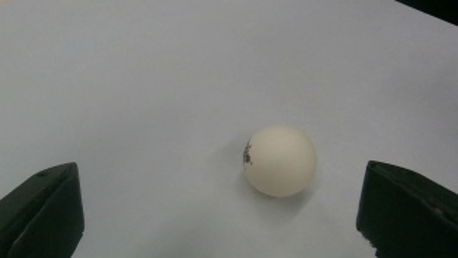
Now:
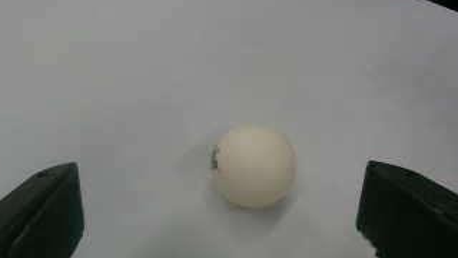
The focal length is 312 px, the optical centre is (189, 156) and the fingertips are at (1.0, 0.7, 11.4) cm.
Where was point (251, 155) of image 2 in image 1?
[280, 151]
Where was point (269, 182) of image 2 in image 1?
[295, 175]
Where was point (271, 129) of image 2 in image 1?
[296, 130]
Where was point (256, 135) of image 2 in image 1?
[284, 134]
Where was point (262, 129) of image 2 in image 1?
[288, 130]
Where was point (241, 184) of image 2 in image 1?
[270, 175]
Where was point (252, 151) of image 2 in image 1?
[280, 147]
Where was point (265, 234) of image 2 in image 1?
[288, 221]
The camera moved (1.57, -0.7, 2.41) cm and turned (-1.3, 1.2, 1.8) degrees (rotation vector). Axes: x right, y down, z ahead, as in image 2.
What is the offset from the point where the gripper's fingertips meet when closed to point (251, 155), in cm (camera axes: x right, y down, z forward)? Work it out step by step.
In image 1: (280, 151)
Lens distortion: small
Without the rotation = (280, 151) rotated by (1.3, -1.2, -1.8) degrees = (273, 141)
Shift in x = 273 - 251 = 22 px
Pixels from centre = 273 - 189 = 84 px
Depth = (focal length × move right - pixels from centre × move ahead) / shift = (312 × 1.57 - 84 × 2.41) / 22 = (489.84 - 202.44) / 22 = 287.4 / 22 = 13.1 cm
Right of the camera = (x - centre x) × depth / focal length = (251 - 189) × 13.1 / 312 = 2.6 cm
Down from the camera = (y - centre y) × depth / focal length = (155 - 156) × 13.1 / 312 = 0.0 cm
Offset = (right, down, depth) - fingertips = (2.6, 0.0, 13.1) - (1.0, 0.7, 11.4) = (1.6, -0.7, 1.7) cm
Between the fingers? no
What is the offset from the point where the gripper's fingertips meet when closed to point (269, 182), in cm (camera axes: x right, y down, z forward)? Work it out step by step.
In image 1: (295, 175)
Lens distortion: small
Without the rotation = (295, 175) rotated by (1.3, -1.2, -1.8) degrees = (288, 165)
Shift in x = 288 - 269 = 19 px
Pixels from centre = 288 - 189 = 99 px
Depth = (focal length × move right - pixels from centre × move ahead) / shift = (312 × 1.57 - 99 × 2.41) / 19 = (489.84 - 238.59) / 19 = 251.25 / 19 = 13.2 cm
Right of the camera = (x - centre x) × depth / focal length = (269 - 189) × 13.2 / 312 = 3.4 cm
Down from the camera = (y - centre y) × depth / focal length = (182 - 156) × 13.2 / 312 = 1.1 cm
Offset = (right, down, depth) - fingertips = (3.4, 1.1, 13.2) - (1.0, 0.7, 11.4) = (2.4, 0.4, 1.8) cm
Between the fingers? no
